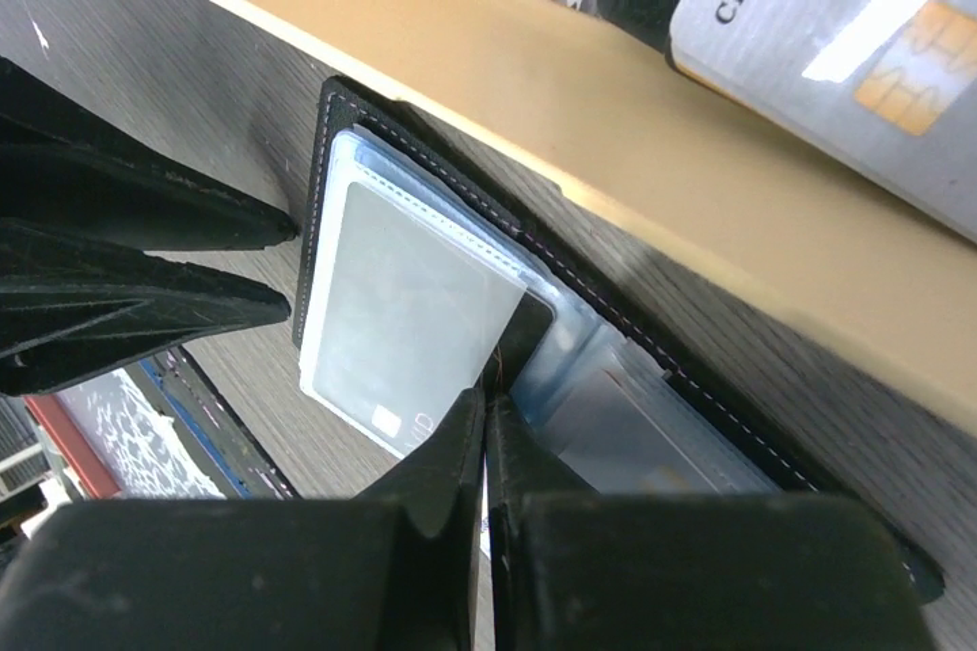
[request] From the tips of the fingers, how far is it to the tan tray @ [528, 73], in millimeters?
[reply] roughly 90 mm
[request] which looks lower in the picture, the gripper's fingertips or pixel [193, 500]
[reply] In the picture, pixel [193, 500] appears lower than the gripper's fingertips.
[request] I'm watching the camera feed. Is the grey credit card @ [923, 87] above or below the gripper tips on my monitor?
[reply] In the picture, the grey credit card @ [923, 87] is above the gripper tips.
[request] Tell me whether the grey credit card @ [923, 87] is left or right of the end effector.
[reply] I'm going with right.
